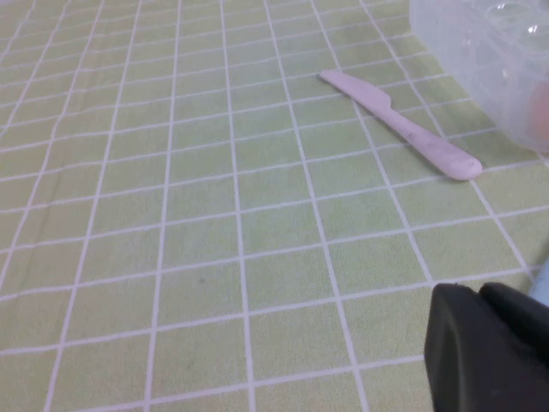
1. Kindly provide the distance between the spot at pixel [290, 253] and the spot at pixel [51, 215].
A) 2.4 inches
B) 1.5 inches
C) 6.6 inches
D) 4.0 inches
C) 6.6 inches
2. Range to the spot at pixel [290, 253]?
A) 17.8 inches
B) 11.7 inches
B) 11.7 inches
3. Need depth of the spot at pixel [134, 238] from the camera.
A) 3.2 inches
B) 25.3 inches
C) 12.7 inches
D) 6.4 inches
C) 12.7 inches
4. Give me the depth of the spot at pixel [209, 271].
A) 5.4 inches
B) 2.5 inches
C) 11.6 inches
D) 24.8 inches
C) 11.6 inches
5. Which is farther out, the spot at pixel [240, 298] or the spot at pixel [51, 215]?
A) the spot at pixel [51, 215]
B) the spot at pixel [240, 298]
A) the spot at pixel [51, 215]
